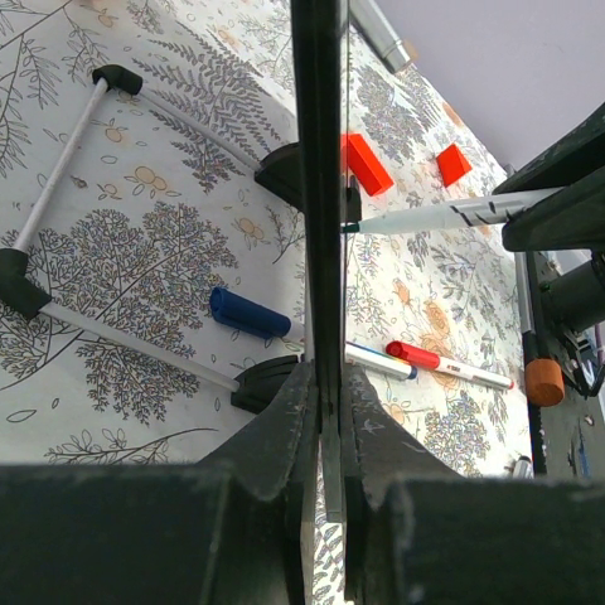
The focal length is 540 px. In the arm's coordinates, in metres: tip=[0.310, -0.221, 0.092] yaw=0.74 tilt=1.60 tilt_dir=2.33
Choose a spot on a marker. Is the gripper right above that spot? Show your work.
Marker: pixel (479, 211)
Spot straight below the gripper: (174, 477)
Error right in the image ≈ 0.034 m
Error up in the image ≈ 0.064 m
Image right, in the arm's axes = (cos(yaw), sin(yaw)) = (cos(0.74), sin(0.74)) = (0.738, 0.674)
Image up, in the arm's axes = (-sin(yaw), cos(yaw)) = (-0.674, 0.738)
Move = error right × image right + error up × image up = 0.034 × (0.738, 0.674) + 0.064 × (-0.674, 0.738) = (-0.018, 0.070) m
New position = tip + move = (0.310, -0.221) + (-0.018, 0.070) = (0.292, -0.151) m
Length of the move = √((-0.018)² + 0.070²) = 0.072 m
Lined up (within 0.02 m)? 0.072 ≥ 0.02, so no
